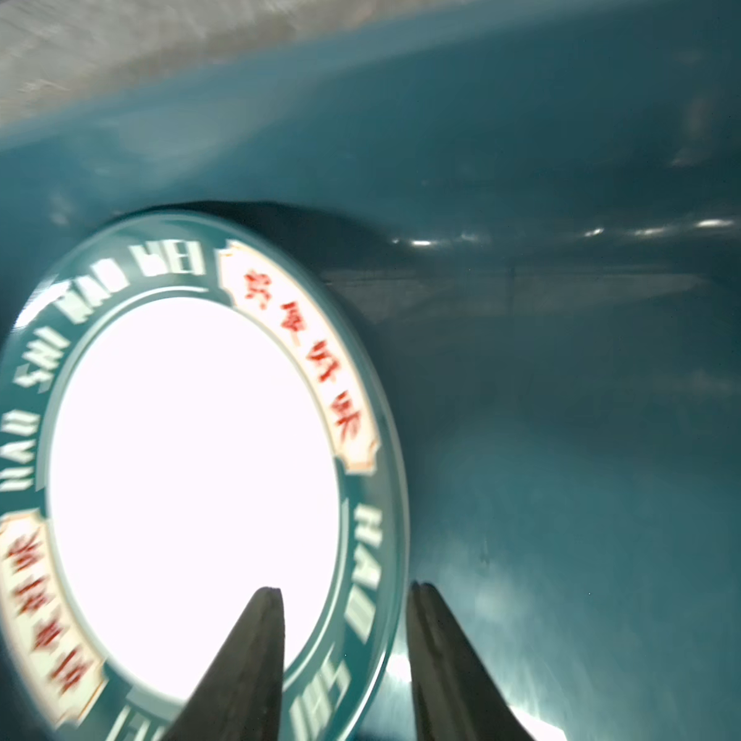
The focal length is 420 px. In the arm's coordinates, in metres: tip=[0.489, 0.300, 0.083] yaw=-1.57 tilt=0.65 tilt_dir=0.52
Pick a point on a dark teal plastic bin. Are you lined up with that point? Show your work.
Dark teal plastic bin: at (663, 384)
Going straight down, the gripper lands at: (372, 559)
Gap right in the picture: about 0.083 m
Gap up in the picture: about 0.047 m
Picture right, in the arm's axes = (cos(yaw), sin(yaw)) = (cos(-1.57), sin(-1.57)) = (0.001, -1.000)
Picture up, in the arm's axes = (-sin(yaw), cos(yaw)) = (1.000, 0.001)
Move = gap right * picture right + gap up * picture up = 0.083 * (0.001, -1.000) + 0.047 * (1.000, 0.001) = (0.047, -0.083) m
Target = tip + move = (0.489, 0.300) + (0.047, -0.083) = (0.536, 0.217) m
Length of the move = sqrt(0.047^2 + (-0.083)^2) = 0.095 m
Lined up (within 0.02 m)? 0.095 >= 0.02, so no
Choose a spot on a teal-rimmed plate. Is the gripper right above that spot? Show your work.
Teal-rimmed plate: at (194, 480)
Going straight down, the gripper lands at: (372, 559)
Gap right in the picture: about -0.075 m
Gap up in the picture: about 0.016 m
Picture right, in the arm's axes = (cos(yaw), sin(yaw)) = (cos(-1.57), sin(-1.57)) = (0.001, -1.000)
Picture up, in the arm's axes = (-sin(yaw), cos(yaw)) = (1.000, 0.001)
Move = gap right * picture right + gap up * picture up = -0.075 * (0.001, -1.000) + 0.016 * (1.000, 0.001) = (0.016, 0.075) m
Target = tip + move = (0.489, 0.300) + (0.016, 0.075) = (0.505, 0.375) m
Length of the move = sqrt(0.016^2 + 0.075^2) = 0.077 m
Lined up (within 0.02 m)? 0.077 >= 0.02, so no
